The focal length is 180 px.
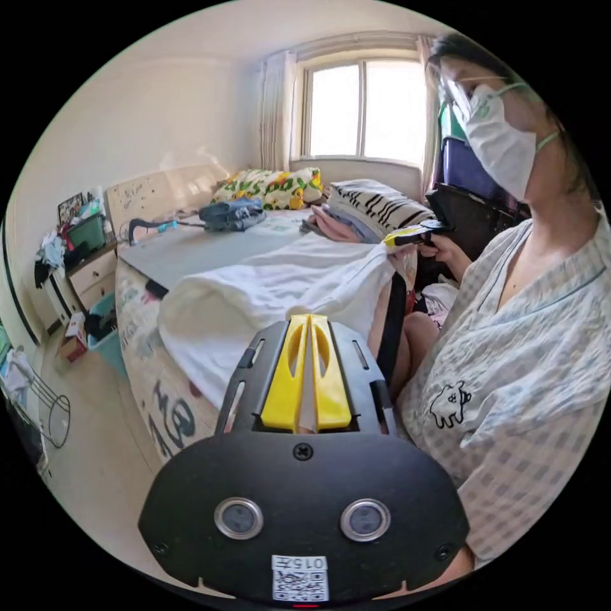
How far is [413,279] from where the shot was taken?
0.89m

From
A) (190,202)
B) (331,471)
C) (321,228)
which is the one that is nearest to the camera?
(331,471)

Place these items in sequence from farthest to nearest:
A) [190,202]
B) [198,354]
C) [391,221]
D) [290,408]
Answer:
[190,202], [391,221], [198,354], [290,408]

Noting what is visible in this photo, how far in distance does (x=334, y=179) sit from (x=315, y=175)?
35.5 centimetres

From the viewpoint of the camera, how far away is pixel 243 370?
79 mm

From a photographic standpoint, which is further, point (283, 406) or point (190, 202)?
point (190, 202)

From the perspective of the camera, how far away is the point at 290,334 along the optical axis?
0.10 m

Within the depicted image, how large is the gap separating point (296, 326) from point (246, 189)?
5.671 feet

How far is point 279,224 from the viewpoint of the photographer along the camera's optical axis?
825 mm

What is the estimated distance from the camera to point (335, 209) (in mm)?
638

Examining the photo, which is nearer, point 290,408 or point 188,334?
point 290,408

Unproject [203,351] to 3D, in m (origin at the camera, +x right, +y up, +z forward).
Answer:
(-0.134, -0.051, 0.203)

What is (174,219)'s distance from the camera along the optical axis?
4.177ft

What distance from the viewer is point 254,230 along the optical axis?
0.74 m

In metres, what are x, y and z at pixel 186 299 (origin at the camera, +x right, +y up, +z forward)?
(-0.202, 0.020, 0.258)

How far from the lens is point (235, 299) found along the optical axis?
247 millimetres

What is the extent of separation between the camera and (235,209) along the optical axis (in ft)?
2.22

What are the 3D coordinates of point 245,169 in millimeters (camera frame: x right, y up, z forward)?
(-867, 1982, 1943)

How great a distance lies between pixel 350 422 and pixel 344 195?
70.7 cm

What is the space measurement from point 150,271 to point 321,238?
0.58 meters

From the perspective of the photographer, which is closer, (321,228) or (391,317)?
(391,317)

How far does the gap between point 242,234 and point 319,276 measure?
505mm

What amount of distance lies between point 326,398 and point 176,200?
2355 mm
